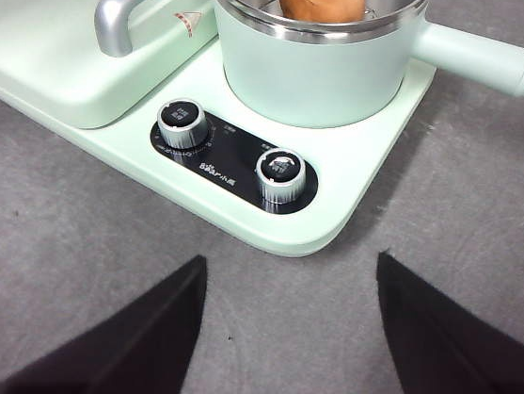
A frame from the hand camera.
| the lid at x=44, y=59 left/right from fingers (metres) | 0.18 to the left |
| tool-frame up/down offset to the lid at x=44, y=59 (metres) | 0.03 up |
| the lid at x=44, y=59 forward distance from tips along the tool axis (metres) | 0.22 |
